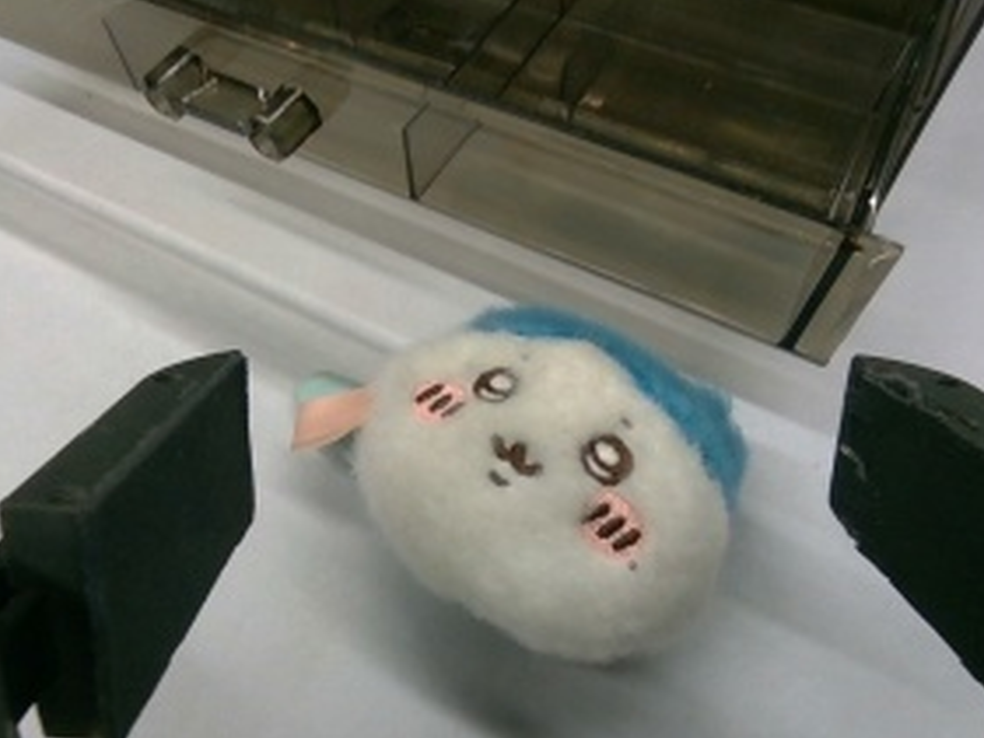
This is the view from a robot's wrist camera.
object width the plush toy located at 558,494: 2 inches.
range to the plush toy located at 558,494: 4 inches.
sensor-to-metal handle located at 229,99 distance: 6 inches.
